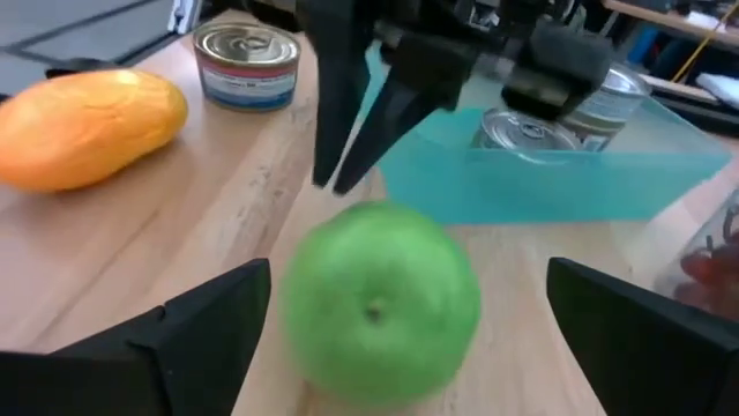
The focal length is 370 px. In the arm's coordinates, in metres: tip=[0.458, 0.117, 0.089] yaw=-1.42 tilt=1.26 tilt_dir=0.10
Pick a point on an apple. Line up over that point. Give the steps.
Apple: at (379, 303)
Where the gripper would land: (396, 309)
Gap right in the picture ≈ -0.006 m
Gap up in the picture ≈ 0.002 m
Picture right, in the arm's axes = (cos(yaw), sin(yaw)) = (cos(-1.42), sin(-1.42)) = (0.150, -0.989)
Picture up, in the arm's axes = (-sin(yaw), cos(yaw)) = (0.989, 0.150)
Move = gap right × picture right + gap up × picture up = -0.006 × (0.150, -0.989) + 0.002 × (0.989, 0.150) = (0.001, 0.006) m
New position = tip + move = (0.458, 0.117) + (0.001, 0.006) = (0.459, 0.123) m
Length of the move = √(0.001² + 0.006²) = 0.006 m
Lined up already (within 0.02 m)? 0.006 < 0.02, so yes
